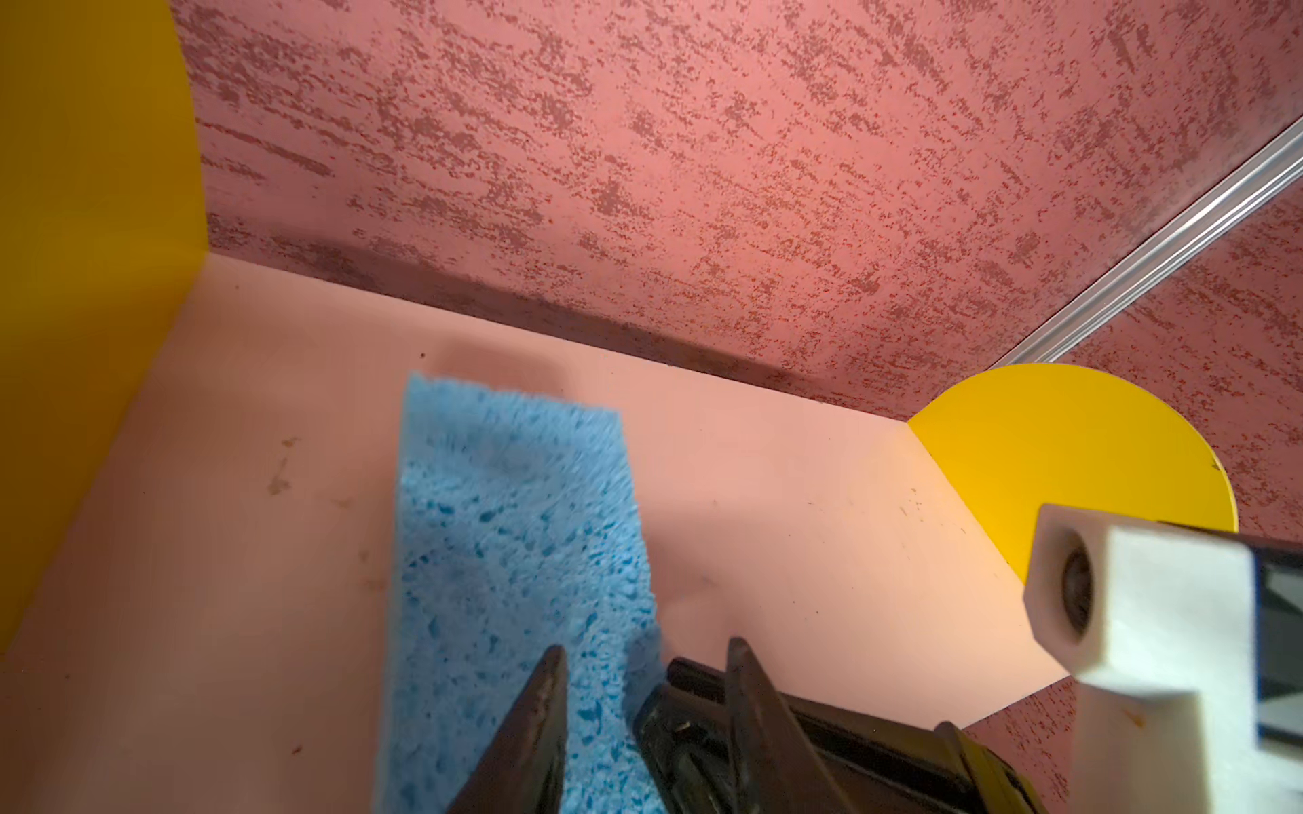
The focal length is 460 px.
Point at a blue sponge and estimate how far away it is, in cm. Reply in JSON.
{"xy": [522, 572], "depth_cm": 13.4}
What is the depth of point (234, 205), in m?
0.286
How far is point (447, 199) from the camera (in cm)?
31.0
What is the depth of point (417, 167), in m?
0.293
